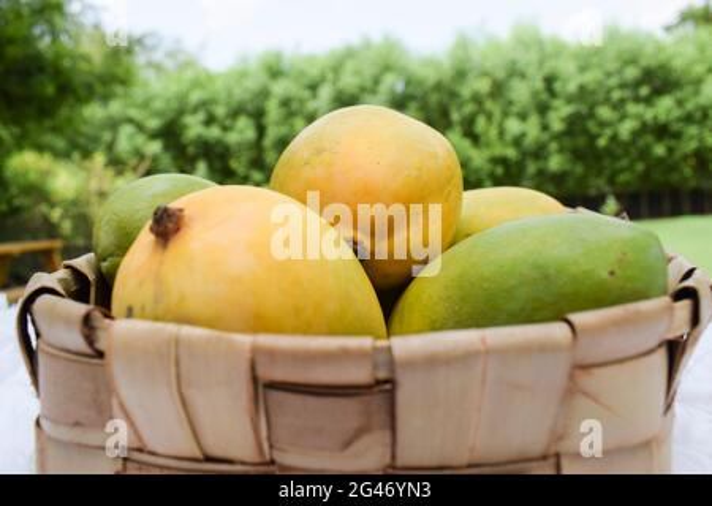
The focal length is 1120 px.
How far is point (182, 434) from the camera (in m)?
0.426
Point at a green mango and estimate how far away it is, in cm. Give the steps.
Location: (535, 274)
Opposite edges: (396, 305), (662, 249)
Apparent size = √((662 - 396)² + (305 - 249)²) = 272 px
Real size ≈ 11.6 cm
Depth = focal length × real size / apparent size = 1120 × 11.6 / 272 = 47.8 cm
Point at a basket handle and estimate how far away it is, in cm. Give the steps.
Location: (32, 294)
Opposite edges: (22, 358), (67, 266)
Apparent size = √((67 - 22)² + (358 - 266)²) = 102 px
Real size ≈ 4.6 cm
Depth = focal length × real size / apparent size = 1120 × 4.6 / 102 = 50.5 cm
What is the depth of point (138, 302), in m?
0.461
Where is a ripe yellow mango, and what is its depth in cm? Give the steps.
Location: (242, 269)
Opposite edges: (128, 250), (375, 294)
Apparent size = √((375 - 128)² + (294 - 250)²) = 251 px
Real size ≈ 10.2 cm
Depth = focal length × real size / apparent size = 1120 × 10.2 / 251 = 45.5 cm
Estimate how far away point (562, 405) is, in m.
0.417
